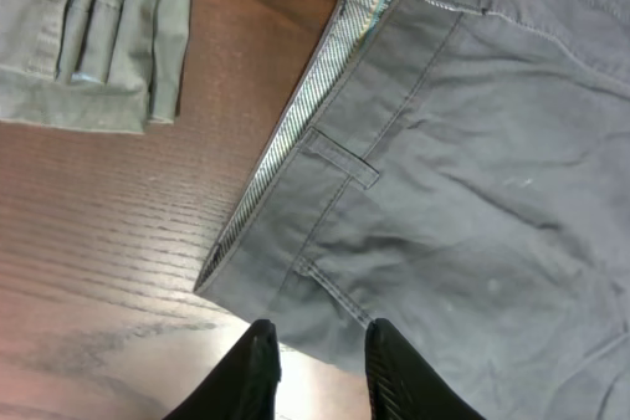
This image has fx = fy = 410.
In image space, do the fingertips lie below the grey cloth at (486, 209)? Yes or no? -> yes
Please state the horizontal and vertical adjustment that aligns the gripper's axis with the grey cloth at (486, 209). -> right: 10.5 cm and down: 4.9 cm
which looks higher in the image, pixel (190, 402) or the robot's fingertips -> the robot's fingertips
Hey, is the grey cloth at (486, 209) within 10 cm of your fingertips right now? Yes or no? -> no
